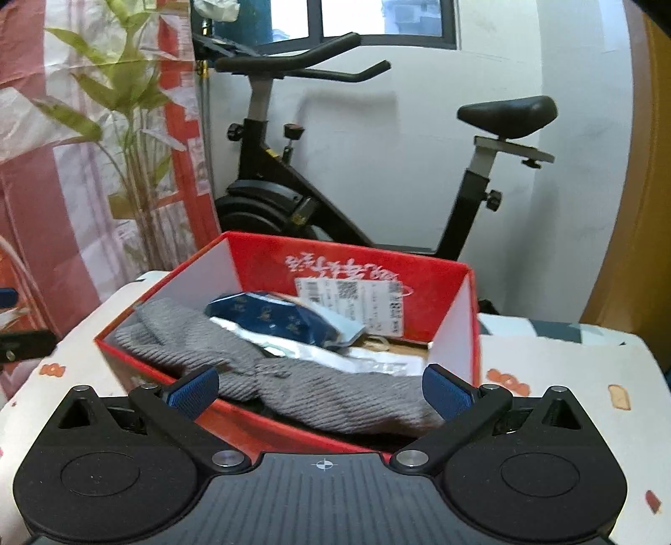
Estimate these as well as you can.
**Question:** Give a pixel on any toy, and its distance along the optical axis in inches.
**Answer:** not found

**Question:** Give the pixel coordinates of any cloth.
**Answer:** (294, 377)

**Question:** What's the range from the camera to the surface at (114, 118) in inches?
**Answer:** 16.3 in

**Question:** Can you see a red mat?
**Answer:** nope

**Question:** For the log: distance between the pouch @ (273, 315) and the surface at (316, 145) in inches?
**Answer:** 33.8 in

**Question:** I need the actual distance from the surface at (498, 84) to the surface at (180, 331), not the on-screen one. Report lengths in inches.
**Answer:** 40.2 in

